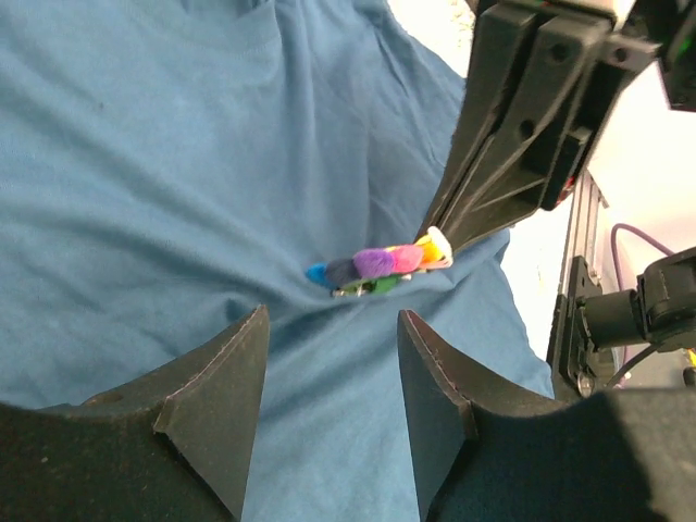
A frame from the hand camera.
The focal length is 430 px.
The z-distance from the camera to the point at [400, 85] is 0.370 m.
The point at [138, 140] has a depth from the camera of 0.199 m.
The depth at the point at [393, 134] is 0.344 m.
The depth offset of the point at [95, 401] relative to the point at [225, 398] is -0.024 m.
